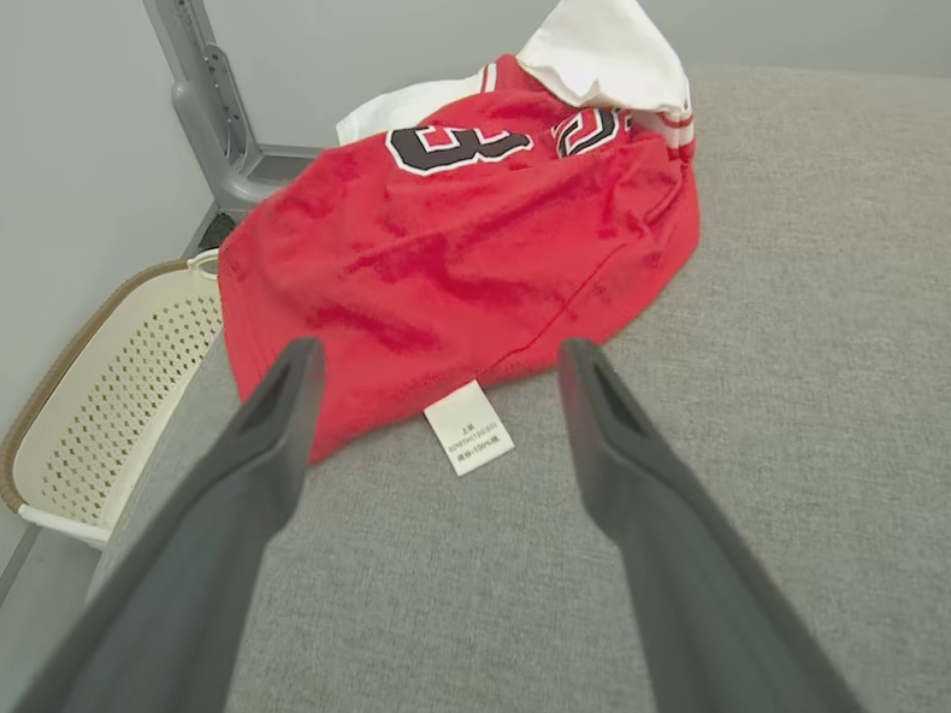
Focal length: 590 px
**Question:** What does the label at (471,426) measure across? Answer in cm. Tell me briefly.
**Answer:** 2.6 cm wide.

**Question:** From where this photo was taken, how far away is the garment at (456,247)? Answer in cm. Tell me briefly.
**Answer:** Depth: 26.5 cm.

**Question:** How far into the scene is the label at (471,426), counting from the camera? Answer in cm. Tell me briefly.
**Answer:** About 24.0 cm from the camera.

